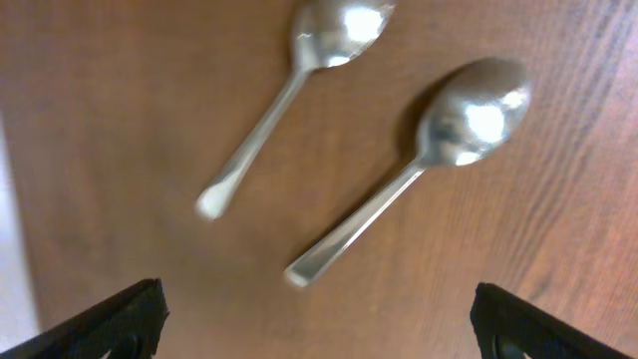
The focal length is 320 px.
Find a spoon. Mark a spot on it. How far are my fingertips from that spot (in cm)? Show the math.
Where the fingertips would meet: at (315, 297), depth ≈ 9.5 cm
Spoon: at (473, 118), depth ≈ 16.7 cm
Ahead = object depth - fingertip depth = 16.7 - 9.5 = 7.2 cm
Right of the fingertips ≈ 8.1 cm
Down from the fingertips ≈ -6.6 cm
Straight-line distance = sqrt(ahead^2 + right^2 + down^2) = sqrt(7.2^2 + 8.1^2 + (-6.6)^2) = 12.7 cm
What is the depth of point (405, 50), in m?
0.17
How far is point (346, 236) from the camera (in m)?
0.21
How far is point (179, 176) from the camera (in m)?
0.23
